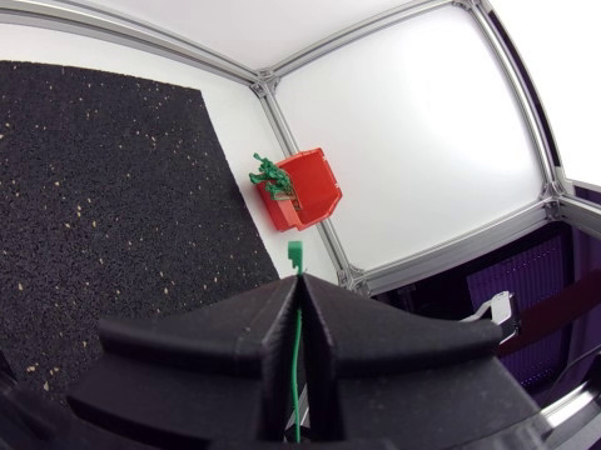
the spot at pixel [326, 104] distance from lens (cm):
79.5
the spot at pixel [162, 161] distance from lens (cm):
35.2
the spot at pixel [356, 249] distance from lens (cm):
88.4
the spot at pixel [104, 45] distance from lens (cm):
29.2
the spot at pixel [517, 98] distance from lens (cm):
60.6
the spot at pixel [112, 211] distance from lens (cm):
25.7
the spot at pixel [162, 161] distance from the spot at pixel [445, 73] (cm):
77.7
